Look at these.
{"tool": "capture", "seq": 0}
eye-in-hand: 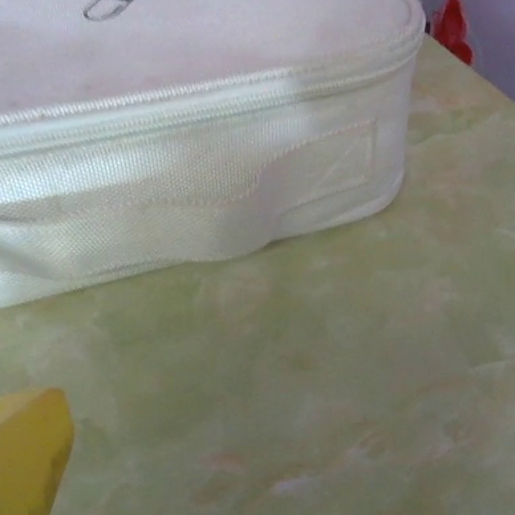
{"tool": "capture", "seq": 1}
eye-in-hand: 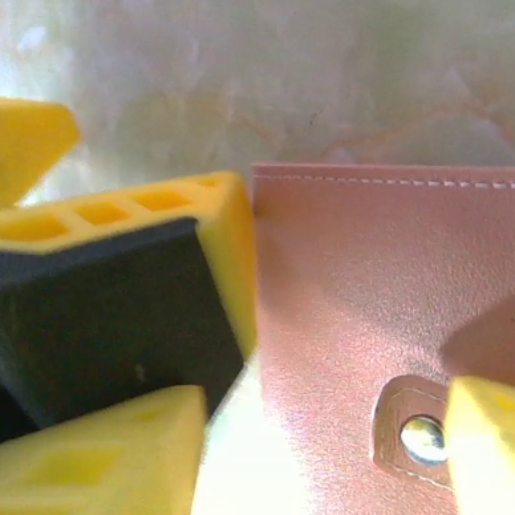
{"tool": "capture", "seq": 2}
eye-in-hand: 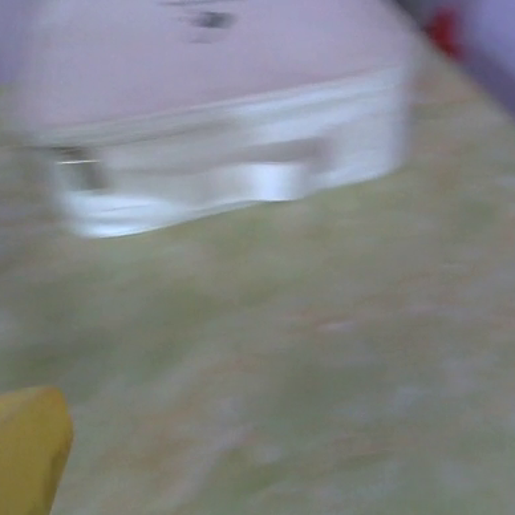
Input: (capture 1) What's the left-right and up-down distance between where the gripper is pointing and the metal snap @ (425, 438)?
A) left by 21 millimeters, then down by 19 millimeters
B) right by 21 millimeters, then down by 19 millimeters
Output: B) right by 21 millimeters, then down by 19 millimeters
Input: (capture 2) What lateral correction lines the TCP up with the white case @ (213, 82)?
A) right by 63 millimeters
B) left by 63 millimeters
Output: B) left by 63 millimeters
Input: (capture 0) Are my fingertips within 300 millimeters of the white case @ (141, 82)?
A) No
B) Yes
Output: B) Yes
